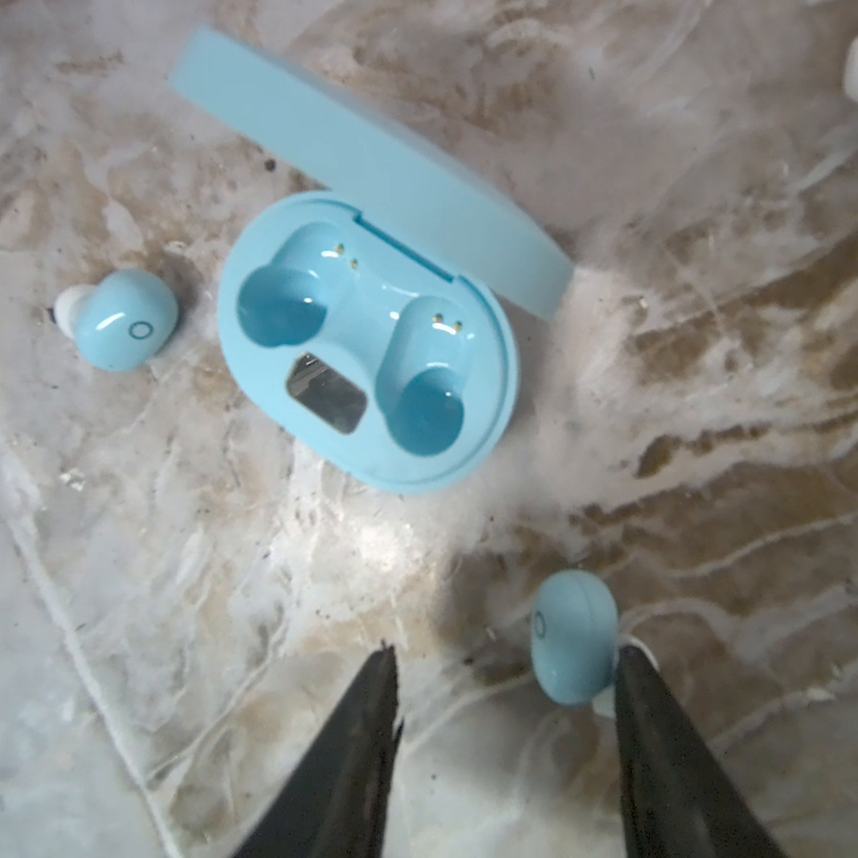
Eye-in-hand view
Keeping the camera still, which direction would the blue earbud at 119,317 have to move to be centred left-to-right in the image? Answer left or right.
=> Right.
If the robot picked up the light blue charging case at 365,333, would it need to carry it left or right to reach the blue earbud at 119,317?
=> Left.
